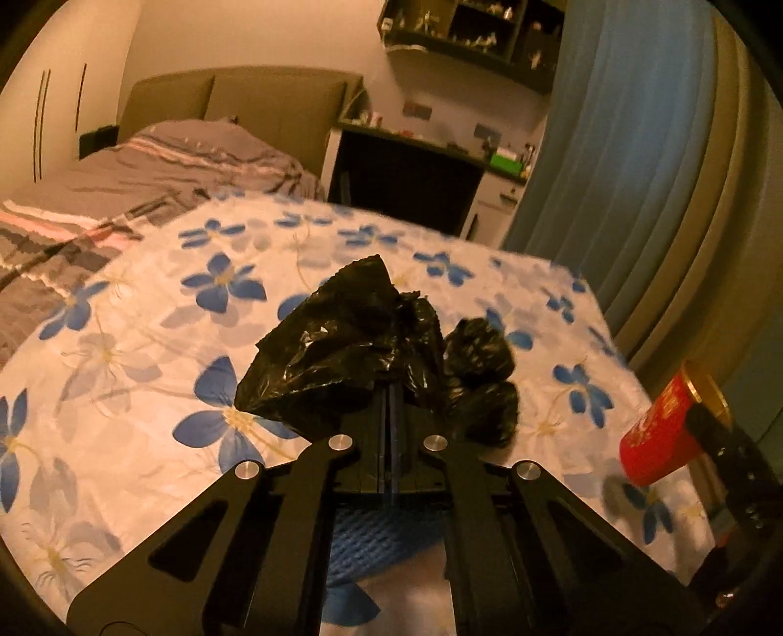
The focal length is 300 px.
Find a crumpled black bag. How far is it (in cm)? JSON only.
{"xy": [338, 352], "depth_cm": 11.5}
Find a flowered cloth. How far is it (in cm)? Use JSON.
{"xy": [147, 372], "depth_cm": 17.2}
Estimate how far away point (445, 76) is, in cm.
135.3
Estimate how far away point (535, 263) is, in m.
0.589
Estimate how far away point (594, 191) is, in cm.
70.3
